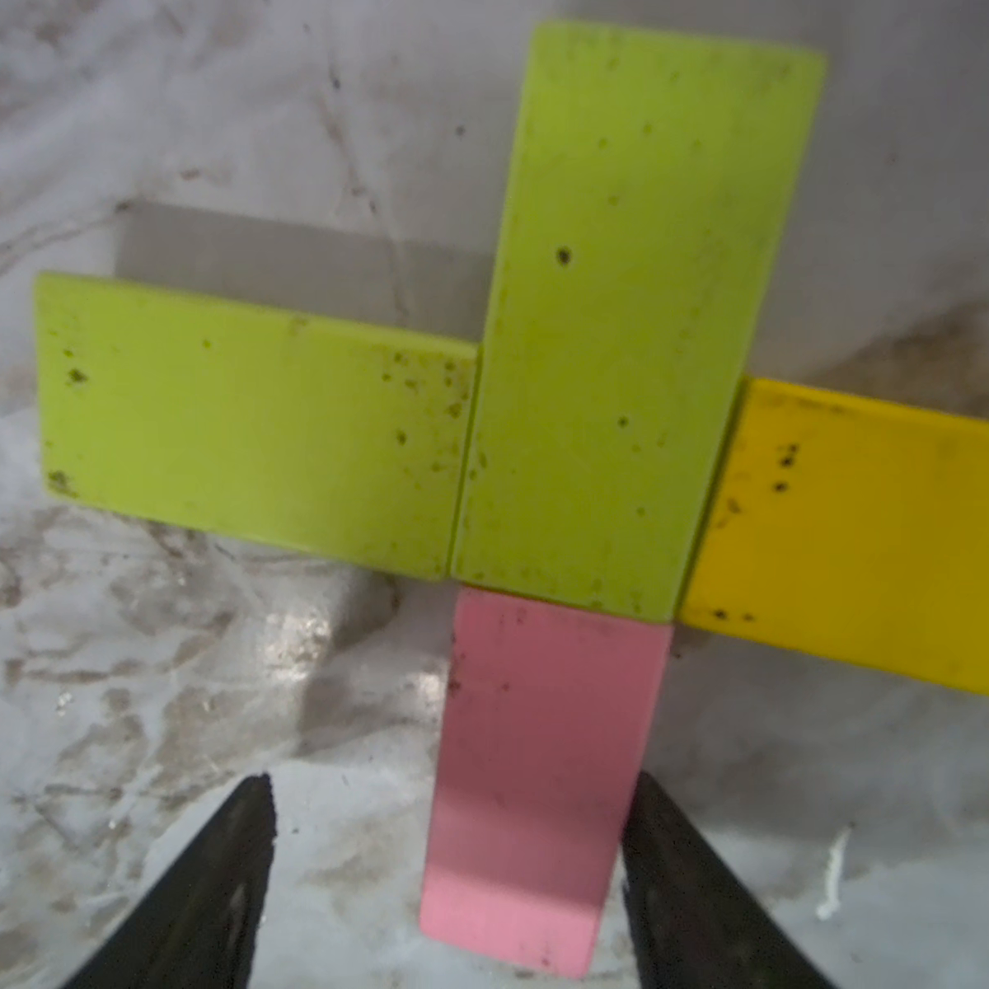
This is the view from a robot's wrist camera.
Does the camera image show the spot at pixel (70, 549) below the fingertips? No.
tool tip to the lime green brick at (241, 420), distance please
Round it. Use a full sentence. The gap between the jaw tips and the lime green brick at (241, 420) is about 7 centimetres.
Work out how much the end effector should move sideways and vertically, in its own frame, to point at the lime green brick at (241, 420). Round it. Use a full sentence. The in-plane displacement from the gripper axis to the lime green brick at (241, 420) amounts to 3 centimetres to the left and 6 centimetres up.
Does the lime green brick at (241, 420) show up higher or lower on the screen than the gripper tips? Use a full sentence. In the camera image, the lime green brick at (241, 420) appears higher than the gripper tips.
